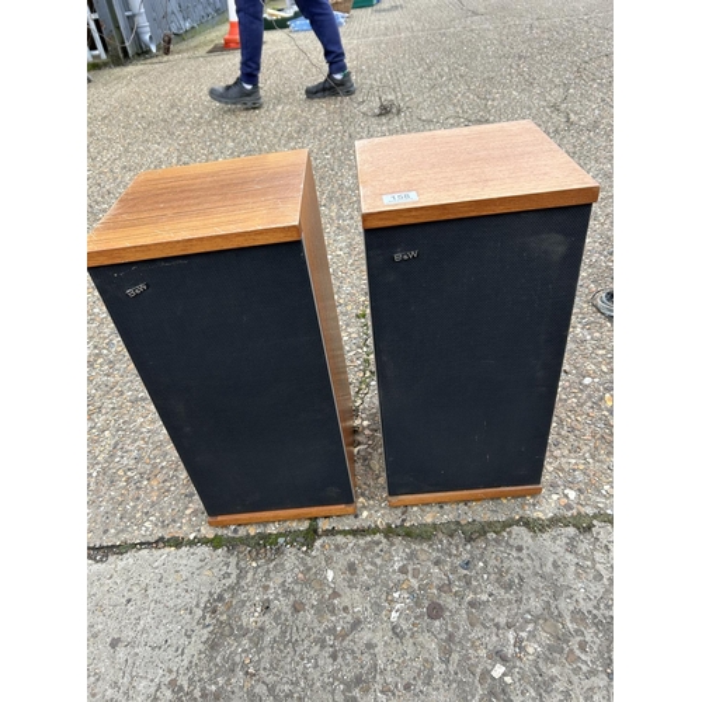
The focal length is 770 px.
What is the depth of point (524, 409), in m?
1.241
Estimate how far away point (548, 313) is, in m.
1.124
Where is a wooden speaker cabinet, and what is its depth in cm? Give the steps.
Location: (471, 303)
Edges: (462, 500), (479, 127)
Size in pixels = √((479 - 462)² + (500 - 127)²) = 373 px
Actual size ≈ 54.9 cm
Distance from the camera = focal length · actual size / size in pixels = 770 · 54.9 / 373 = 113.3 cm
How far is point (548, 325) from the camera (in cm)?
113.7
